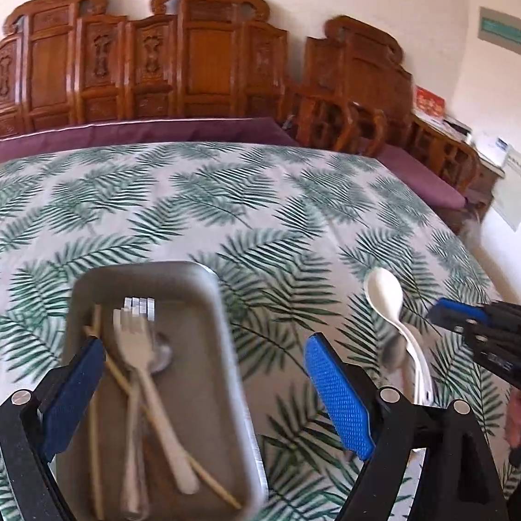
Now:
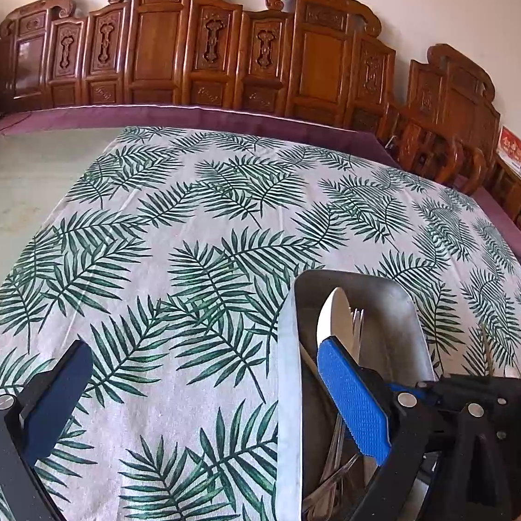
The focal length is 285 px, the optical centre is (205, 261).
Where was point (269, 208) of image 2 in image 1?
[108, 214]
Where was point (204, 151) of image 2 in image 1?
[65, 172]
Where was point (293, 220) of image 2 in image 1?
[128, 220]
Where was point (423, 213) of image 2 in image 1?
[298, 184]
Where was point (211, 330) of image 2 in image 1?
[33, 335]
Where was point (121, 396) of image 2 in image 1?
out of view
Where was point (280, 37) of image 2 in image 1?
[166, 40]
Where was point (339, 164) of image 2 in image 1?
[202, 154]
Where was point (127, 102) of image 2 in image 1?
[28, 132]
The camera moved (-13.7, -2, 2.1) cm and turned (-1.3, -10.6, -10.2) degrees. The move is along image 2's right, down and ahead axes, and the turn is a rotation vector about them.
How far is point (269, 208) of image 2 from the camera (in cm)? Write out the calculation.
Same point in image 1: (108, 214)
Lens distortion: too large to triangulate
Estimated depth: about 37.4 cm
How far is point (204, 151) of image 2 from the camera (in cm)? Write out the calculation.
Same point in image 1: (65, 172)
Lens distortion: too large to triangulate
Estimated depth: about 48.7 cm
